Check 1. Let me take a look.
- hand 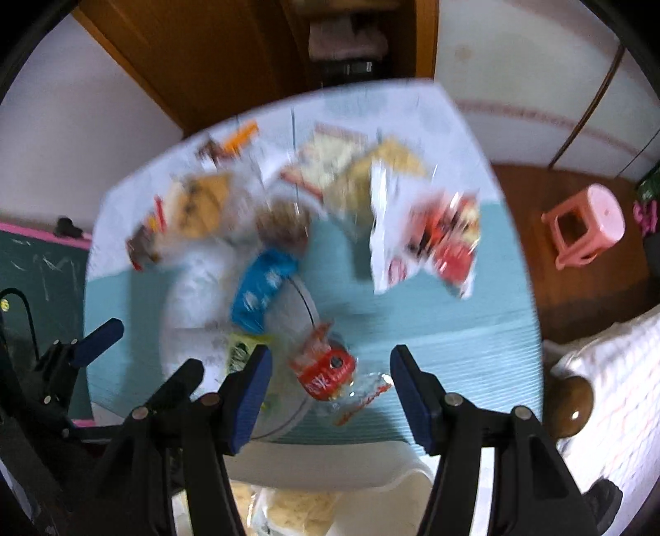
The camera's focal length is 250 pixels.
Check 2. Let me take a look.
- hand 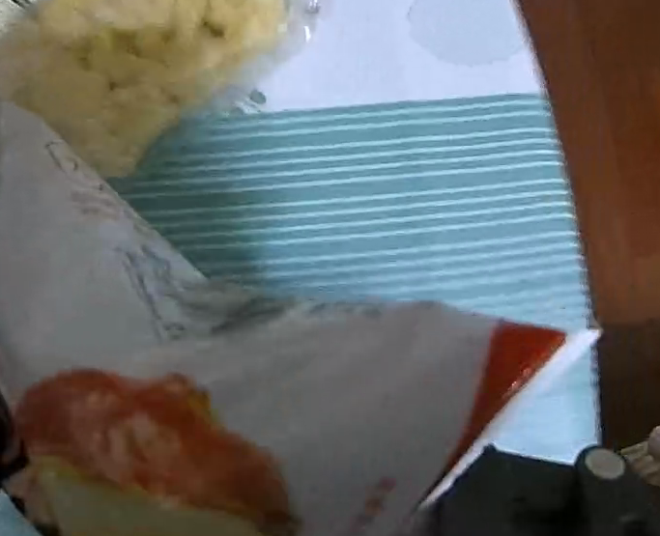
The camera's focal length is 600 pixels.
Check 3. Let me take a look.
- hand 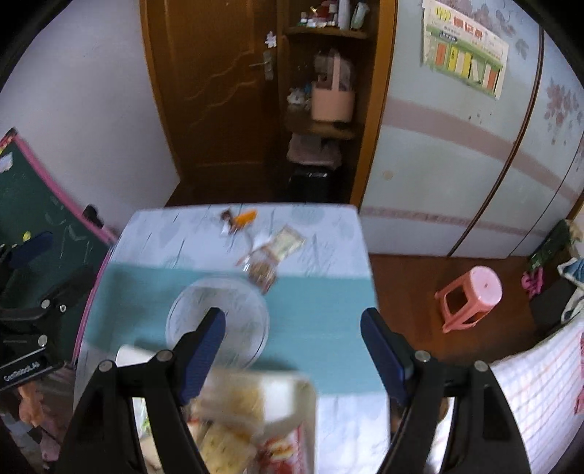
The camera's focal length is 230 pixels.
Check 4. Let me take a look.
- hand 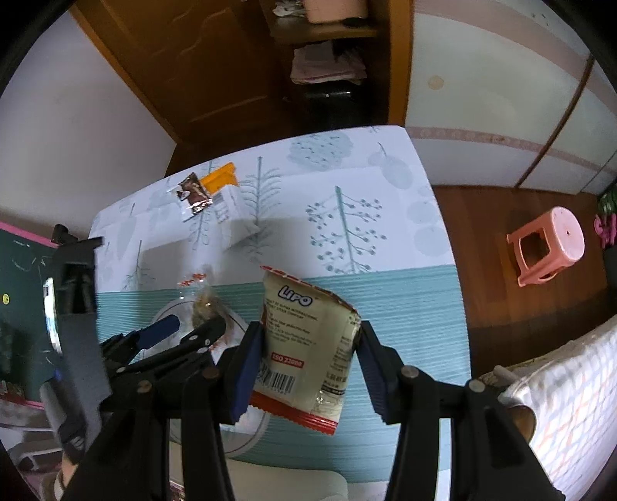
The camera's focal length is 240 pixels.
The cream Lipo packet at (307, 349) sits 9.9 cm from the camera.
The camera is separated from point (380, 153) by 26.8 cm.
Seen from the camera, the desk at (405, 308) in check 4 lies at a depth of 21.1 cm.
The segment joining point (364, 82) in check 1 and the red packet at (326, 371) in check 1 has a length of 99.0 cm.
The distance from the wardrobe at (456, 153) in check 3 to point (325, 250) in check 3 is 77.7 cm.
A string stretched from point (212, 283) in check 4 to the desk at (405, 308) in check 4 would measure 21.2 cm.
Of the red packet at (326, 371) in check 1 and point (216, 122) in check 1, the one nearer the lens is the red packet at (326, 371) in check 1.
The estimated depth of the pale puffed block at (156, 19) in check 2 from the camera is 14.9 cm.
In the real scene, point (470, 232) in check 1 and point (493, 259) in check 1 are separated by 6.0 cm, point to point.
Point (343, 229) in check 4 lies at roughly 24.7 cm from the camera.
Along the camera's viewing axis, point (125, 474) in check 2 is 7.7 cm out.
